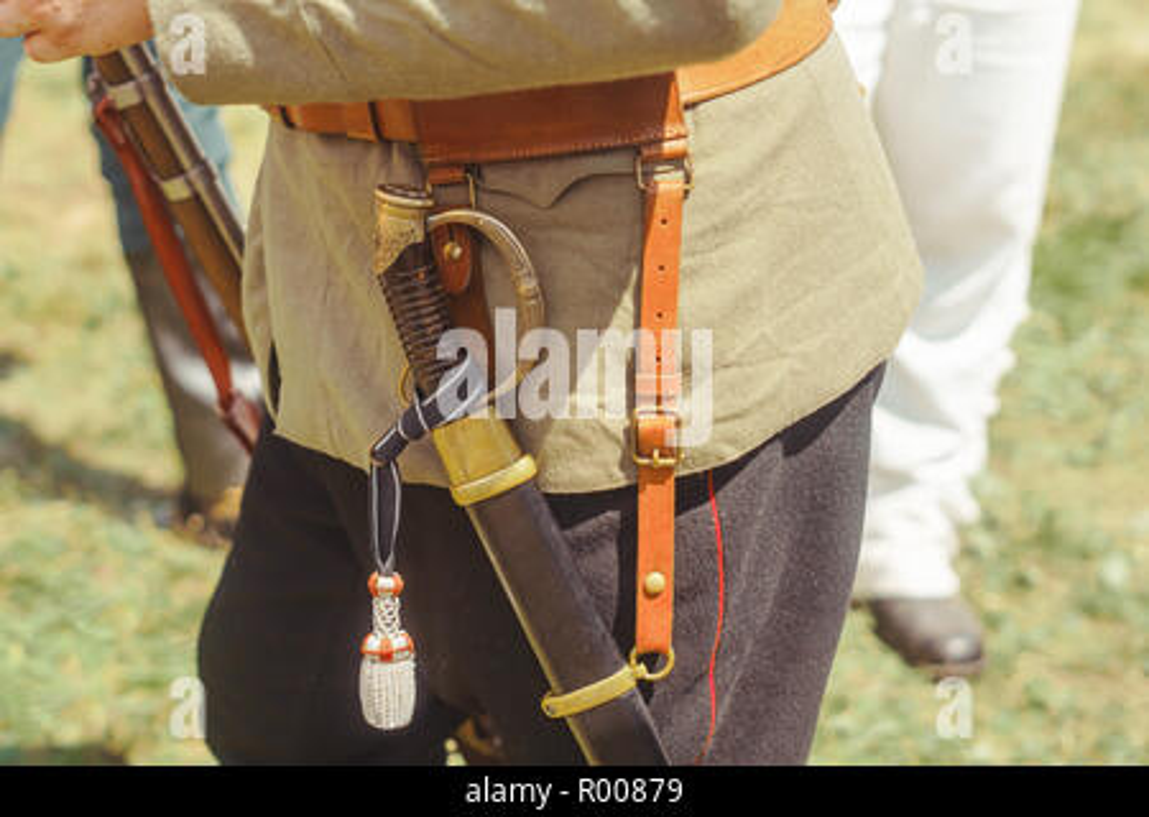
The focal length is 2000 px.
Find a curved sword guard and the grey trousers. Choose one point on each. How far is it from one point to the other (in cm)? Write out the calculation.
Curved sword guard: at (517, 277), depth ≈ 106.7 cm
Grey trousers: at (476, 637), depth ≈ 119.2 cm
Difference across the image ≈ 20.8 cm
Depth difference = 119.2 - 106.7 = 12.5 cm
Straight-line distance = √(difference across the image² + depth difference²) = √(20.8² + 12.5²) = 24.3 cm
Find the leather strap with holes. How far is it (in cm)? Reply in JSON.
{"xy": [657, 394], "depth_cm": 108.4}
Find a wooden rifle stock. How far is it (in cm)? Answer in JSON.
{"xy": [180, 169], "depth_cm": 144.8}
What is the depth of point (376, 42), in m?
0.992
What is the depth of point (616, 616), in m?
1.158
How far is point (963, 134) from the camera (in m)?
1.866
